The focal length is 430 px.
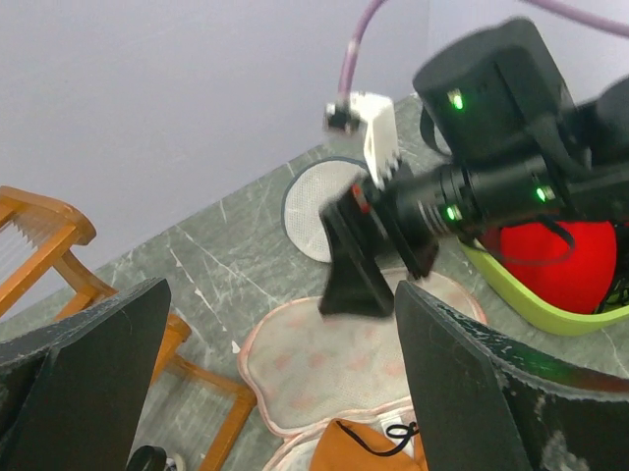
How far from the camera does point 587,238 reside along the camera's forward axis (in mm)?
501

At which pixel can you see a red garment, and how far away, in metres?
[571, 266], 0.494 metres

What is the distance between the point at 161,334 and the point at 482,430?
102 mm

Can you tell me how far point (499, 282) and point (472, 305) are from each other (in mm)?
57

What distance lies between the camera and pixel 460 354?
0.298 ft

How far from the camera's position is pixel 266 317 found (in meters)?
0.590

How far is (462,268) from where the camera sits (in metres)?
0.606

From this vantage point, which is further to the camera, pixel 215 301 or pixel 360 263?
pixel 215 301

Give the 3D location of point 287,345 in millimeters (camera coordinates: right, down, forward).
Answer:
(-36, 145, 556)

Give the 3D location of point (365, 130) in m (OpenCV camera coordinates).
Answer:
(0.037, -0.077, 0.313)

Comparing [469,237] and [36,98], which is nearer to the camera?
[469,237]

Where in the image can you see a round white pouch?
[316,196]

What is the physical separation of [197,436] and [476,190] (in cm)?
41.4

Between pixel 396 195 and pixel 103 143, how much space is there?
1.571 ft

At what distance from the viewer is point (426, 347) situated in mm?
114

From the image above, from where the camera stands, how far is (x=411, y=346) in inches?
5.06

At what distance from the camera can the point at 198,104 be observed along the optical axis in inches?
26.09

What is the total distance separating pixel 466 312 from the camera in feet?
1.824

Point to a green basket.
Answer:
(551, 316)

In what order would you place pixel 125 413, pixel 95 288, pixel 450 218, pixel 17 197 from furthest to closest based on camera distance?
pixel 95 288 → pixel 17 197 → pixel 450 218 → pixel 125 413
